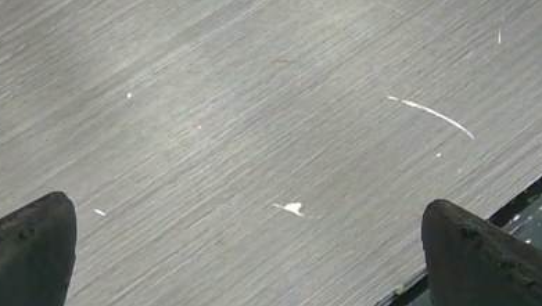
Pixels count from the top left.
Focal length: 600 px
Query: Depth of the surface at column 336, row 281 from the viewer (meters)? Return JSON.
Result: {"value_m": 0.412}
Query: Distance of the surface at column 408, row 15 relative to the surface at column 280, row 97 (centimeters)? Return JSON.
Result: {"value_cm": 10.4}
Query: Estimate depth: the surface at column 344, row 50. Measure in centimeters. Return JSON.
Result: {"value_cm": 38.2}
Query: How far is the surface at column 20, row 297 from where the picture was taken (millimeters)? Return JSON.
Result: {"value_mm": 114}
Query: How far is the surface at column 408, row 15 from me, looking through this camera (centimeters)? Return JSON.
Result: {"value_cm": 39.4}
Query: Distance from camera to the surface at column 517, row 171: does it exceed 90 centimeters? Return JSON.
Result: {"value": false}
